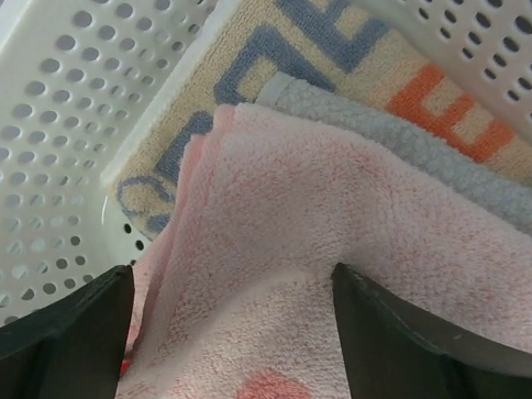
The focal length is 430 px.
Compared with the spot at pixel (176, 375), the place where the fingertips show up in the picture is higher.
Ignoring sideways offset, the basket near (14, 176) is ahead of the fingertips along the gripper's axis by 7 centimetres.
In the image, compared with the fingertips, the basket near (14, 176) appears higher.
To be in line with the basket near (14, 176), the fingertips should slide 10 centimetres to the left.
